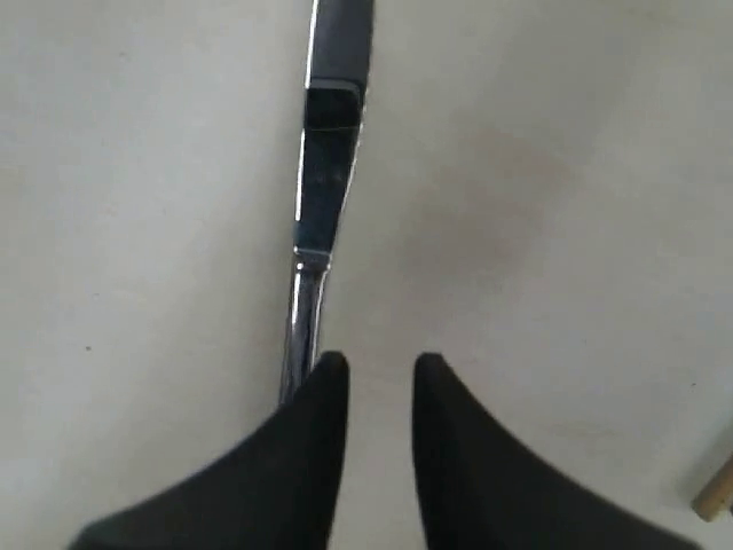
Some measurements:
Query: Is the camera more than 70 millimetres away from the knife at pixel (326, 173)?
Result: Yes.
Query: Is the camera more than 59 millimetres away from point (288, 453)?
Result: Yes.
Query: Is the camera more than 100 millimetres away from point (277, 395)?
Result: Yes.
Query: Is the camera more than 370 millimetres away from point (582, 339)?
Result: No.
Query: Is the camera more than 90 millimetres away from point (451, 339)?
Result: Yes.
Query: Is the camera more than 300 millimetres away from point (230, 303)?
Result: No.
